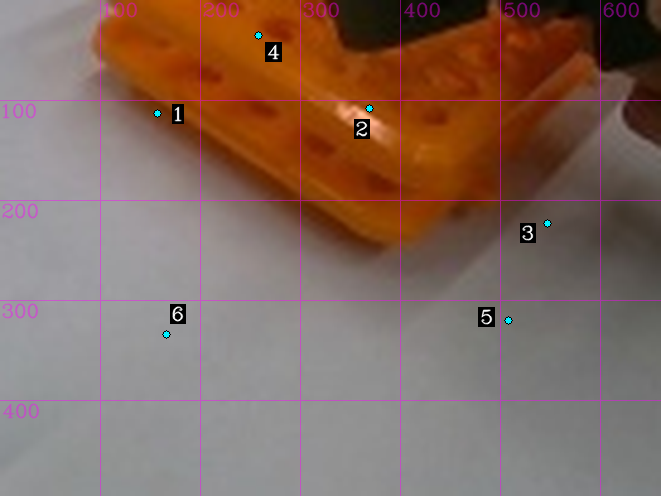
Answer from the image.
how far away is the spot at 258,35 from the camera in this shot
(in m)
about 0.310m
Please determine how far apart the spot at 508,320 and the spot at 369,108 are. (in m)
about 0.078m
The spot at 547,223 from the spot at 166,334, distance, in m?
about 0.151m
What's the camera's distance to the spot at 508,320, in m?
about 0.330m
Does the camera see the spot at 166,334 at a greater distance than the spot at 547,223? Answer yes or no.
no
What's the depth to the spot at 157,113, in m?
about 0.348m
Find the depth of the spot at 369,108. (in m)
about 0.300m
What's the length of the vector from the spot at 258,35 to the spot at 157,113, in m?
about 0.056m
